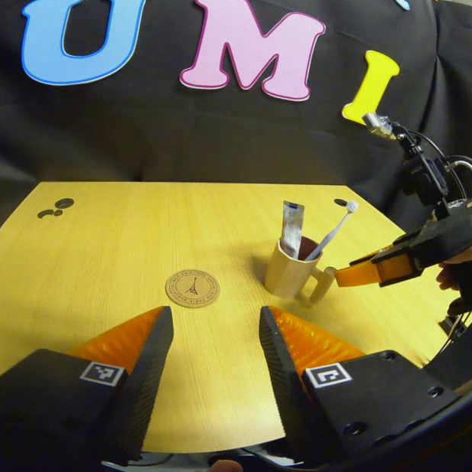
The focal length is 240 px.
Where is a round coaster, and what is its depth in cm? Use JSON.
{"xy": [192, 288], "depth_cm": 38.8}
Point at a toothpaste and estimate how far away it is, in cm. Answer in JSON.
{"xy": [292, 226], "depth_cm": 35.9}
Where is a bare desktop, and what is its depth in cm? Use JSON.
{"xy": [51, 281], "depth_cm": 33.6}
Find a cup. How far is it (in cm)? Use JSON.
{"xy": [288, 271], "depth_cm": 35.6}
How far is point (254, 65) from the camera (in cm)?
52.2
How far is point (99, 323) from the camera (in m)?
0.289
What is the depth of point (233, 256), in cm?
48.2
